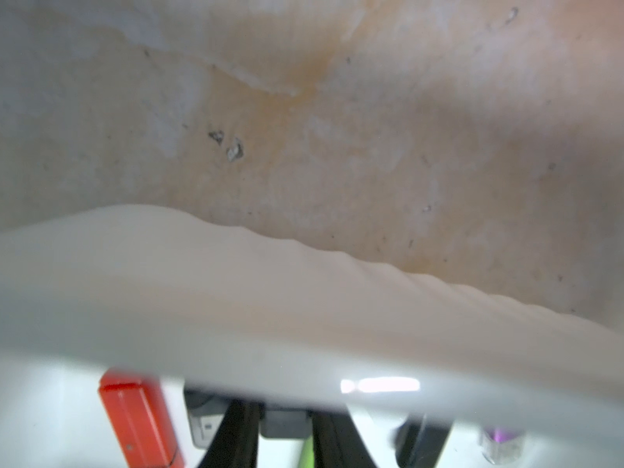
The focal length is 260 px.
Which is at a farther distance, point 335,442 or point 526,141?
point 526,141

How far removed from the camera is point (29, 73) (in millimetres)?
65

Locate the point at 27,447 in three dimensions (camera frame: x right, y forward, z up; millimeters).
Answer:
(-107, 90, -75)

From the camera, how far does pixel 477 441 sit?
0.127m

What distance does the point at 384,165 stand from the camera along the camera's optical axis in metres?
0.086

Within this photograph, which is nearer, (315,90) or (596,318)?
(315,90)

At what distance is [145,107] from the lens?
0.234 ft

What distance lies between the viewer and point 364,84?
78mm

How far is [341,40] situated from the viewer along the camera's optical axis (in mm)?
74

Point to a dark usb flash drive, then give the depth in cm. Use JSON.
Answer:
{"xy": [206, 423], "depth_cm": 9.3}

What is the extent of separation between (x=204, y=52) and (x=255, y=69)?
14 millimetres

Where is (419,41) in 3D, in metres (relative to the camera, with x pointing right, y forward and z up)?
(0.030, 0.077, 0.052)

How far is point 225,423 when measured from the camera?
0.068 meters

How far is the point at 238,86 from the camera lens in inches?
2.89

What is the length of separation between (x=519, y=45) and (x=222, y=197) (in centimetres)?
9.9

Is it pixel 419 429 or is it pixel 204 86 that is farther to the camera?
pixel 419 429

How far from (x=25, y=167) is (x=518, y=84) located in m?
0.149
